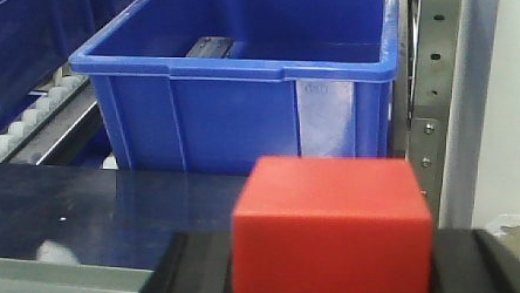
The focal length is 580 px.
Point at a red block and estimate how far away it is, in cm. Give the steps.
Position in the image: (333, 234)
Edges: (233, 273), (429, 277)
Size in the image = √((429 − 233)² + (277 − 273)²) = 196 px
Real size ≈ 3.1 cm
Distance = focal length × real size / size in the image = 580 × 3.1 / 196 = 9.2 cm
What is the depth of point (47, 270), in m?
0.481
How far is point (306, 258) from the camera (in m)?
0.091
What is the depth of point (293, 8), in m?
1.015
